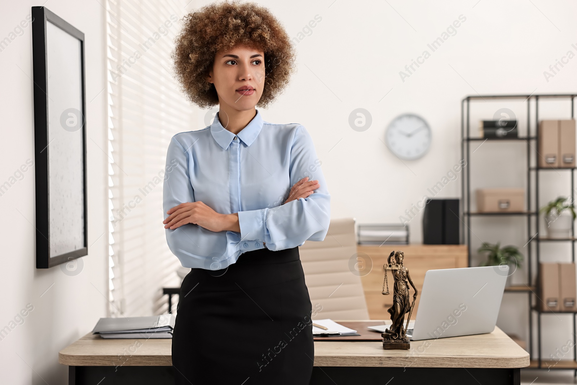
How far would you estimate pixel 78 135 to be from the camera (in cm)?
182

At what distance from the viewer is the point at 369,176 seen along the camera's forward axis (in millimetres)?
3867

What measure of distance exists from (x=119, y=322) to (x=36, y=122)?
0.72 meters

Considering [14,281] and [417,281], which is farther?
[417,281]

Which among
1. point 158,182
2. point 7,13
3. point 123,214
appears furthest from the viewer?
point 158,182

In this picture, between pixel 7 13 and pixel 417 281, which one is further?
pixel 417 281

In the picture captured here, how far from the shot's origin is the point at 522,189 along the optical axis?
3.59 m

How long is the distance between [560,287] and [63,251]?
3.37 meters

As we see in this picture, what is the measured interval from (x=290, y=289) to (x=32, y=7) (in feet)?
3.83

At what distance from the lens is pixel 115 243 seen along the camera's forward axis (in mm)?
2225

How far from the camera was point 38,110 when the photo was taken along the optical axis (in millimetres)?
1534

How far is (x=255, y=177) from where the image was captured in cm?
137

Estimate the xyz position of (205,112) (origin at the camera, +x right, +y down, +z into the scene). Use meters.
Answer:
(-0.66, -0.63, 3.88)

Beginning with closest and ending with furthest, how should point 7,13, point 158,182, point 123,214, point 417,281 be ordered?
point 7,13, point 123,214, point 158,182, point 417,281

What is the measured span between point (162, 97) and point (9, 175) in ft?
5.44

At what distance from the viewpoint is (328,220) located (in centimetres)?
140

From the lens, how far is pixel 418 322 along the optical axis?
5.16ft

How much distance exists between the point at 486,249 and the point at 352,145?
1291 millimetres

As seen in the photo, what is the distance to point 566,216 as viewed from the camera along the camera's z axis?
362 cm

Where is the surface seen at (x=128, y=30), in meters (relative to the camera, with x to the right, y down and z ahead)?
(-0.78, -0.79, 2.41)

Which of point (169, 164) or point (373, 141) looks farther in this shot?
point (373, 141)

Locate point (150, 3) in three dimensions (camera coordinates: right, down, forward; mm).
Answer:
(-787, -1075, 2799)

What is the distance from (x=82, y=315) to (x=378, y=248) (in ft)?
7.05
